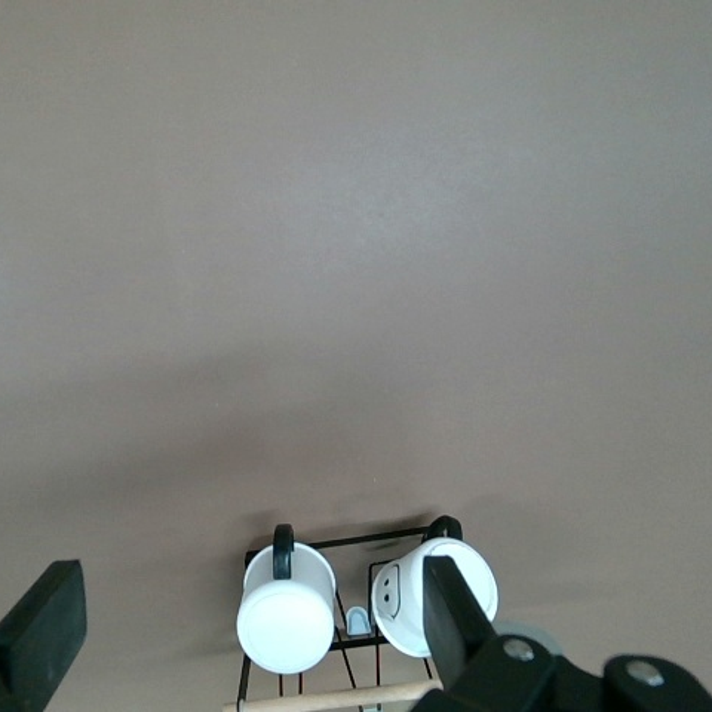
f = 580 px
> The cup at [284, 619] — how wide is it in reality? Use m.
approx. 0.081 m
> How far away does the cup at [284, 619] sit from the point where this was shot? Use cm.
approx. 50.0 cm
